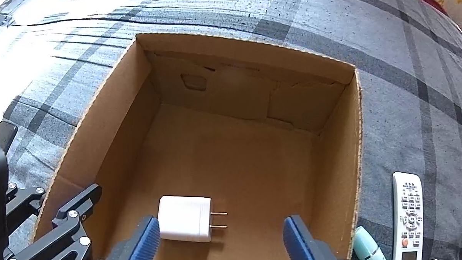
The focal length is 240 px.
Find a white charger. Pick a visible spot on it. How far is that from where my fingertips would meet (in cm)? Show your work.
Where the fingertips would meet: at (224, 222), depth ~ 12.9 cm
White charger: at (185, 223), depth ~ 21.1 cm
Ahead = object depth - fingertip depth = 21.1 - 12.9 = 8.2 cm
Right of the fingertips ~ -3.6 cm
Down from the fingertips ~ 2.4 cm
Distance = sqrt(ahead**2 + right**2 + down**2) = sqrt(8.2**2 + (-3.6)**2 + 2.4**2) = 9.3 cm
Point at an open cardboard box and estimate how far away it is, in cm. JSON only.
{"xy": [357, 160], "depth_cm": 14.0}
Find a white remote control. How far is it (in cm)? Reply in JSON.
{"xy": [409, 218], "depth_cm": 21.2}
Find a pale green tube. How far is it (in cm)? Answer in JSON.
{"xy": [371, 252], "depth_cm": 19.6}
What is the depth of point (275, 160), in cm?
26.0
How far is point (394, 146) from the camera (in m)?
0.264
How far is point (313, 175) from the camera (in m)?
0.250
